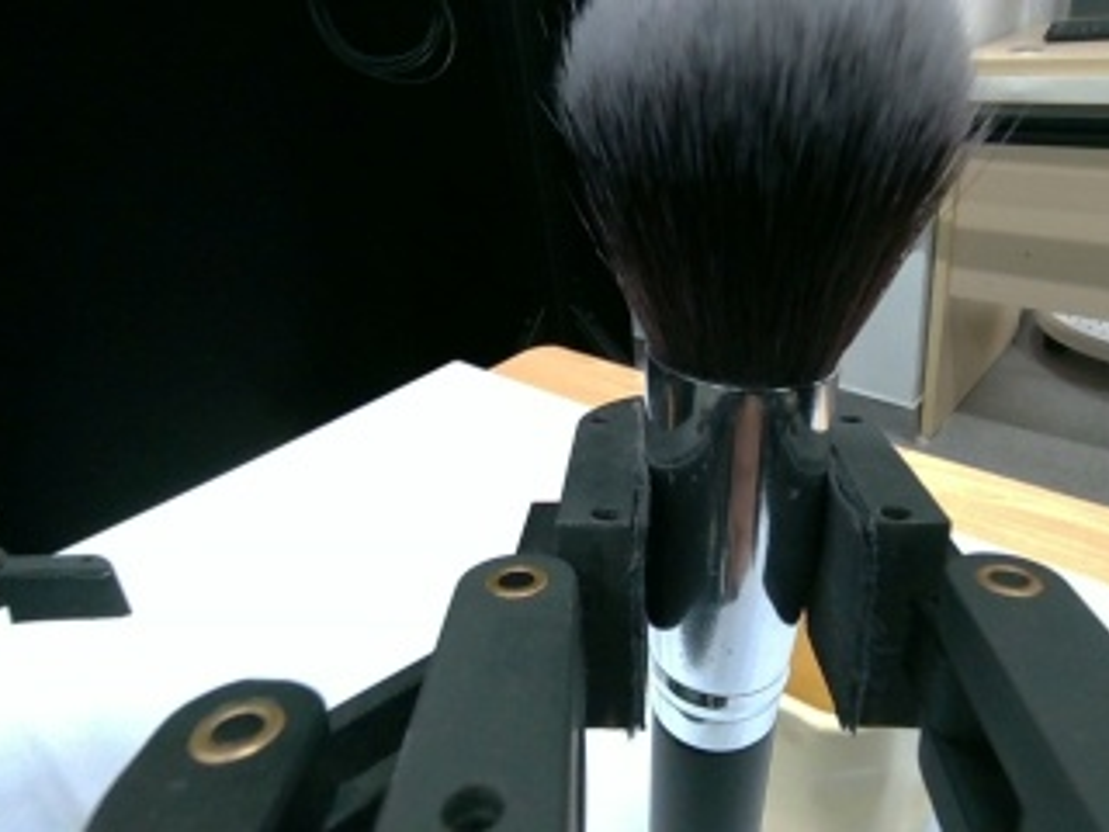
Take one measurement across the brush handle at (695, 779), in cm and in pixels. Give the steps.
Actual size ≈ 1.8 cm
Opposite edges: (654, 778), (765, 783)
Apparent size = √((765 − 654)² + (783 − 778)²) = 111 px
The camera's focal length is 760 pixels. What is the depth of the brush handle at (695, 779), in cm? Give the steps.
Distance = focal length × actual size ÷ apparent size = 760 × 1.8 ÷ 111 = 12.3 cm
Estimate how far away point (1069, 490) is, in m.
1.396
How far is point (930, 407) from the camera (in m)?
1.547
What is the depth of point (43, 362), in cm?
108.0
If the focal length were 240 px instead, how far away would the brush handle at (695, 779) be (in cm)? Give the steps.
Distance = focal length × actual size ÷ apparent size = 240 × 1.8 ÷ 111 = 3.9 cm
